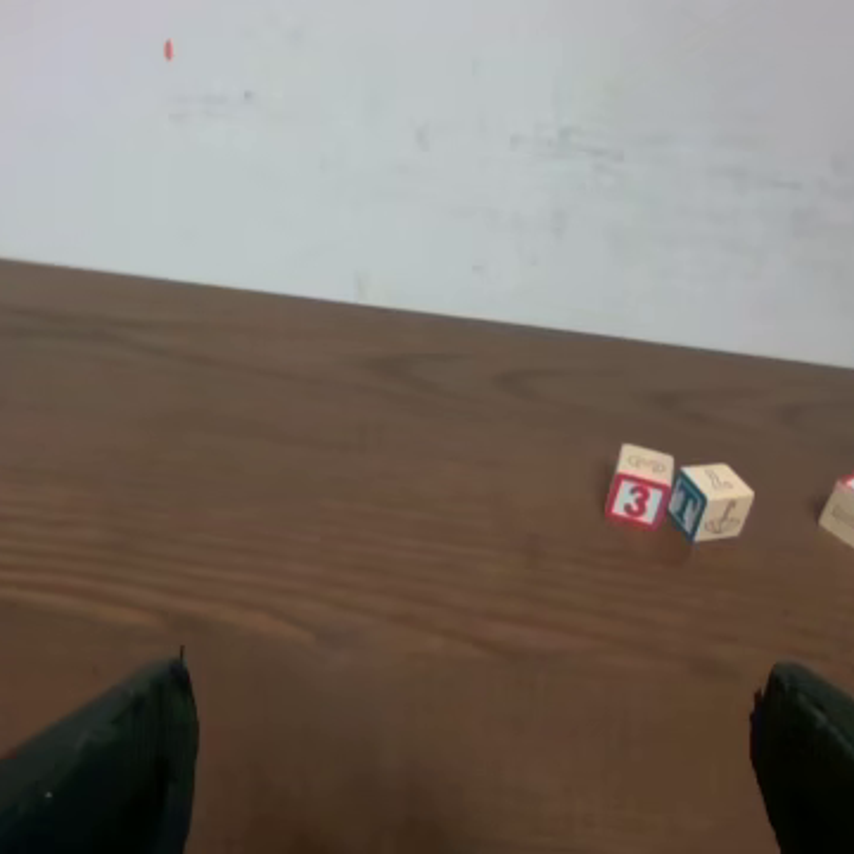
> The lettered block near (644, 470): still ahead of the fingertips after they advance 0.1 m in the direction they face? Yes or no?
Yes.
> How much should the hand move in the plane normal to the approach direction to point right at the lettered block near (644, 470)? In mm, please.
It's 87 mm to the right and 126 mm down in the gripper's frame.
